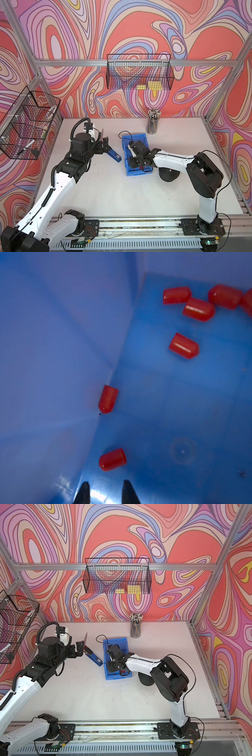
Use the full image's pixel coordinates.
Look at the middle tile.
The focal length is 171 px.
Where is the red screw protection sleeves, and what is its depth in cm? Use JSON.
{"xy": [113, 459], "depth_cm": 11.9}
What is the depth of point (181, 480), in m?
0.115
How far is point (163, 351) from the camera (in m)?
0.124
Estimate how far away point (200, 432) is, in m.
0.114
